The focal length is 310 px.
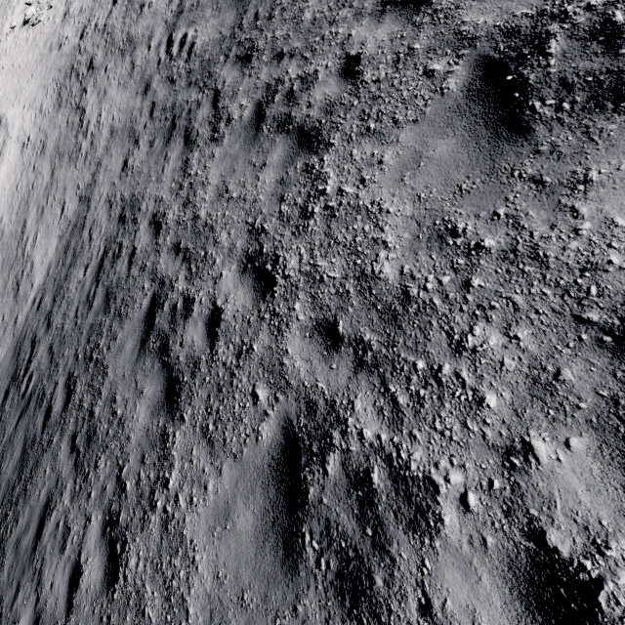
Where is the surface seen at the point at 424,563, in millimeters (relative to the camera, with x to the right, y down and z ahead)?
(739, 1663, 2066)

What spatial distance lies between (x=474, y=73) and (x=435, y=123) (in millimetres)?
581

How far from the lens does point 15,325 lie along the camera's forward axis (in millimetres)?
11820

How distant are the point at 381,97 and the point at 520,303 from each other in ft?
10.3

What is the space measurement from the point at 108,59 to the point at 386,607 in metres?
19.6

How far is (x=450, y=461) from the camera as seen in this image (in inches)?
85.5

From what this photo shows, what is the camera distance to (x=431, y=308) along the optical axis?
8.58ft

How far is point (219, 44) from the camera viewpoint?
26.7 ft

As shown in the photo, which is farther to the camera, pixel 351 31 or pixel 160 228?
pixel 160 228

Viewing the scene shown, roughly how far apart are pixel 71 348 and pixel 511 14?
32.3ft

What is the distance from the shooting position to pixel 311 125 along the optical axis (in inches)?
180

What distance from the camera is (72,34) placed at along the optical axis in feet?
57.1

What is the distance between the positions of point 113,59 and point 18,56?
15884 mm

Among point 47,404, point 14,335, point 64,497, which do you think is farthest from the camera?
point 14,335

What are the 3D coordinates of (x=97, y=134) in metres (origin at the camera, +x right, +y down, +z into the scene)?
(-8.45, -7.00, 12.27)

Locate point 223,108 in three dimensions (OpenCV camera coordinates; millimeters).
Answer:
(-1920, -4375, 6715)

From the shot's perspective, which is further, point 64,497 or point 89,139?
point 89,139

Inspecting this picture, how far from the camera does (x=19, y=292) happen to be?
12.4m

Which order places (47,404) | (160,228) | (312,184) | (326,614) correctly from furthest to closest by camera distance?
1. (47,404)
2. (160,228)
3. (312,184)
4. (326,614)

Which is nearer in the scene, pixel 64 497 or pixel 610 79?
pixel 610 79

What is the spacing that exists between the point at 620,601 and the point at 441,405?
47.5 inches

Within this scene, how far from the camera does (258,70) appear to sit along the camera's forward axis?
6.25 metres

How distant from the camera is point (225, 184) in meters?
5.59
